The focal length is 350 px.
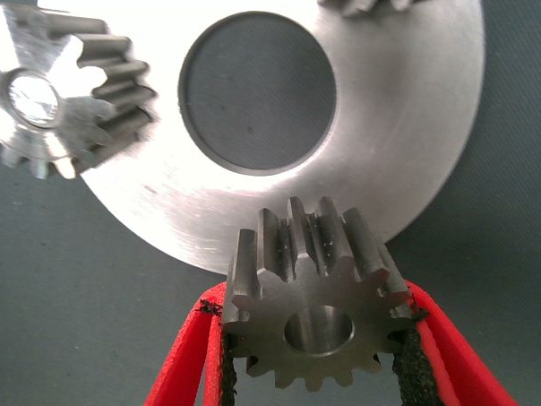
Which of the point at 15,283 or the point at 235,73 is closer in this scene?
the point at 235,73

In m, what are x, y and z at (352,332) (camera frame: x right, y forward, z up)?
(0.018, 0.076, -0.029)

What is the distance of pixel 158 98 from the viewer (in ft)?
0.362

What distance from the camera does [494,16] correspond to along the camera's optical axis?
0.330 feet

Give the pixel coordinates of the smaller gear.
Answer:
(310, 315)

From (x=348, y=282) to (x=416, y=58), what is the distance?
7.4 centimetres

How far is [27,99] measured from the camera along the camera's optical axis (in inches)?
3.45

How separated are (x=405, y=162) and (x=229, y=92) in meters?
0.064

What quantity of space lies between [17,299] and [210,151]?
121 millimetres

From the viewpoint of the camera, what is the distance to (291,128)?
0.118m

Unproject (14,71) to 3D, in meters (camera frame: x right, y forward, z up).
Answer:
(-0.062, 0.085, 0.032)

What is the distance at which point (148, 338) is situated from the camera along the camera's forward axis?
6.56 inches

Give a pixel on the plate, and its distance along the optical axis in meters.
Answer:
[411,150], 0.113 meters

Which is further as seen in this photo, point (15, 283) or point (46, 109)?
point (15, 283)

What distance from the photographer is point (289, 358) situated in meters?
0.079

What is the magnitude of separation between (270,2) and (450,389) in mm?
105

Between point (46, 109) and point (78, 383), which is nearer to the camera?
point (46, 109)

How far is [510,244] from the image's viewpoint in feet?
0.440

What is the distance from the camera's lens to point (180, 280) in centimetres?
15.0
